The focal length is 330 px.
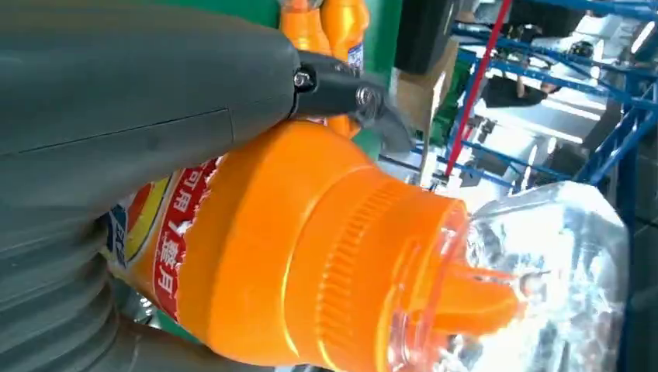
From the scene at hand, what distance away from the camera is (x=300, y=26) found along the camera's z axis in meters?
0.393

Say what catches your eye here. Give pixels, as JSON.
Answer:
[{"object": "bottle", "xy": [309, 255]}]
